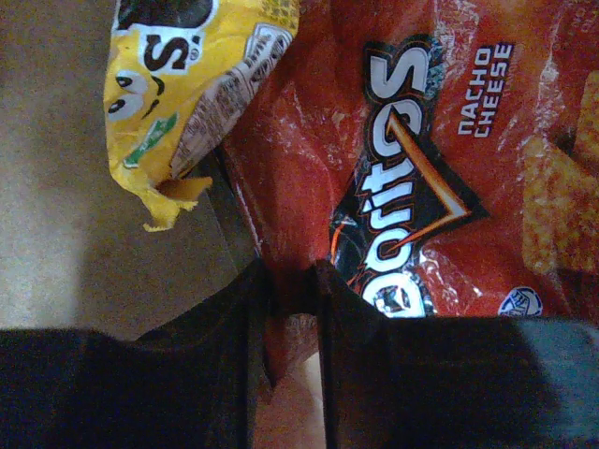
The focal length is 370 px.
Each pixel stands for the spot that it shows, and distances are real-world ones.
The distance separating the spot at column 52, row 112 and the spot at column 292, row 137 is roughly 7.1cm.
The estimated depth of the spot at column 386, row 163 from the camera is 14.1cm.
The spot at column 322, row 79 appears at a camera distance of 13.1cm.
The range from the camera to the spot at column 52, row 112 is 10.1cm.
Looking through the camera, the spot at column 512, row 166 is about 15.3cm away.
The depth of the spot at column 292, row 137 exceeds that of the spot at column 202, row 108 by 3.9cm.
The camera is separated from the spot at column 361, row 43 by 12.9cm.
